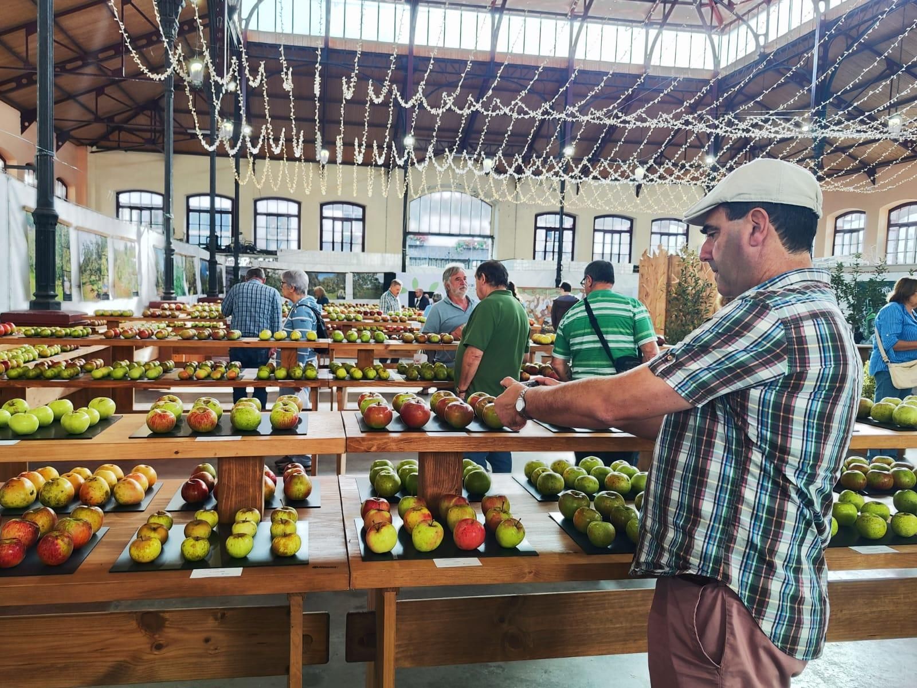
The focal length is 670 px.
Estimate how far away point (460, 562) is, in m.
2.04
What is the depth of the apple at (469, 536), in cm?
211.5
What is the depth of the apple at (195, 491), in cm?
257.0
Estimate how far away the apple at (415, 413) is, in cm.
231.8
